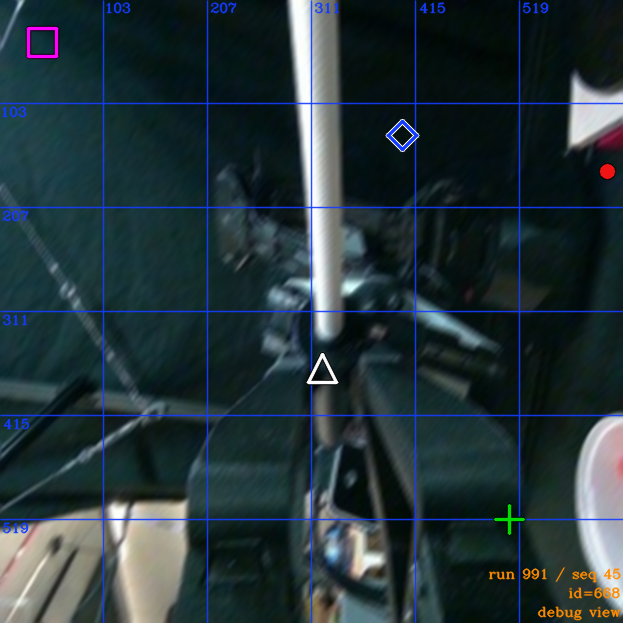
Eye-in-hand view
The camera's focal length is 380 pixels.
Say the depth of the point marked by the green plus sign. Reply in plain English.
Maybe 0.071 m.
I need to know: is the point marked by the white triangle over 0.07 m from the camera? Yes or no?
yes
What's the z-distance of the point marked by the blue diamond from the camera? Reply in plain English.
About 0.583 m from the camera.
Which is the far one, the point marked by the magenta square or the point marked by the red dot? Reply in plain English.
Farther: the point marked by the magenta square
